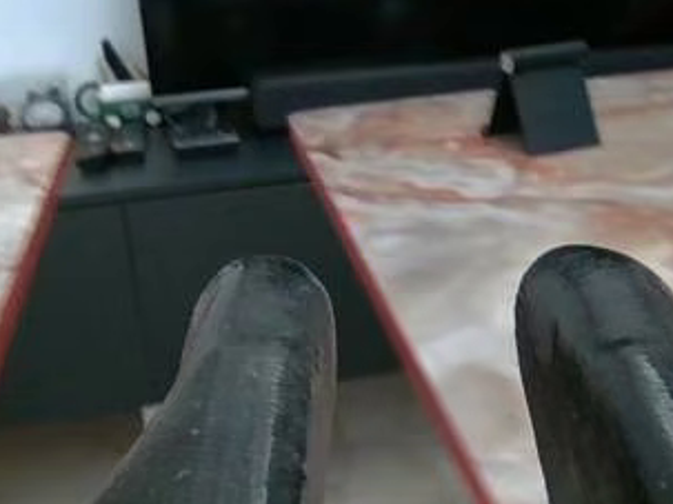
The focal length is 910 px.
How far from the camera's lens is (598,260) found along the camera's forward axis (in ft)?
0.320

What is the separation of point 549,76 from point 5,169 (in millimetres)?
457

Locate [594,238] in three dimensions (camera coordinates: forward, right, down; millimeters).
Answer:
(525, 151, -8)

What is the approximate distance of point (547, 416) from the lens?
0.314ft

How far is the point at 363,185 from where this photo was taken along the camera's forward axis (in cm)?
66.1

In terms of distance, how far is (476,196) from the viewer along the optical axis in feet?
2.010

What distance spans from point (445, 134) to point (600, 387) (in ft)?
2.329

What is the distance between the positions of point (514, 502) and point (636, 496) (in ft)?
0.817

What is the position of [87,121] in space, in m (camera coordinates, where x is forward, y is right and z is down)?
(1.550, -0.420, -0.222)

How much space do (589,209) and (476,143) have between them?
0.188 metres

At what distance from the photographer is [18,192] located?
2.314 feet

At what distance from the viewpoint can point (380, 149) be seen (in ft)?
2.438

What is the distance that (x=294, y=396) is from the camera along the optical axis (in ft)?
0.239

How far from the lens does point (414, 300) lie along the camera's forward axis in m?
0.466

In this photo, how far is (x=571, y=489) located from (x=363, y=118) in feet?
2.549

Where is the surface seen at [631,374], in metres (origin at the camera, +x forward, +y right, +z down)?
(0.074, 0.024, 0.010)

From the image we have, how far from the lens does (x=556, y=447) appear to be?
0.091 metres
